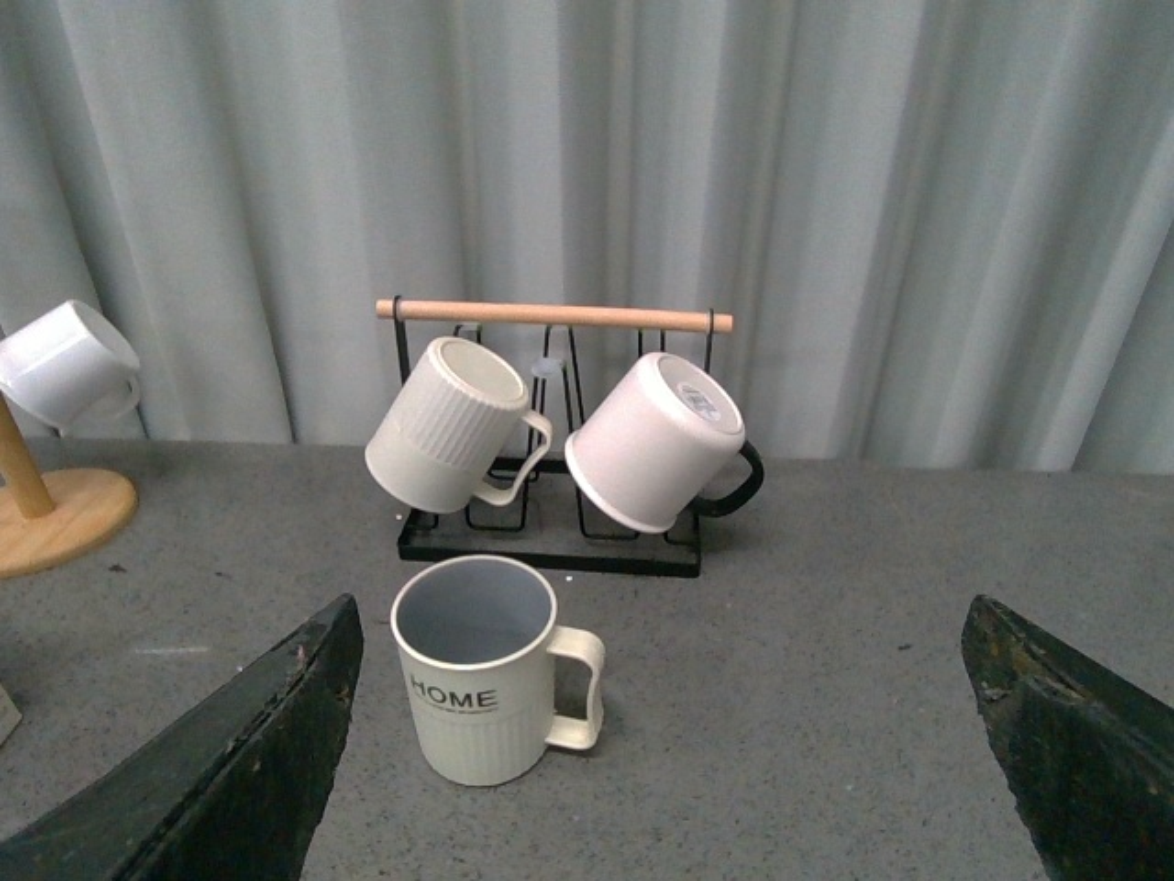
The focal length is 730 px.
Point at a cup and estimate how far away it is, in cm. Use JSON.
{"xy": [481, 698], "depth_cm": 34.7}
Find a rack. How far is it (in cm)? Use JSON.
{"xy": [553, 533], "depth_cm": 57.9}
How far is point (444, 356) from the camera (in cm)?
47.4
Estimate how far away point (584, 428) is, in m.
0.495
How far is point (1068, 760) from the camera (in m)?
0.079
